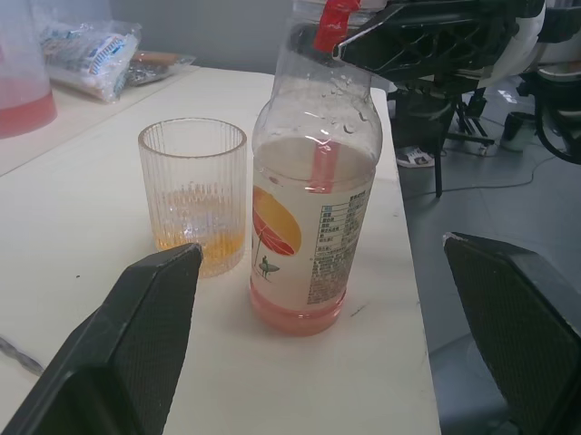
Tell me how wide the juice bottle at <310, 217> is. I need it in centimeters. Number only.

6.1

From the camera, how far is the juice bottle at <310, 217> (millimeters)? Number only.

179

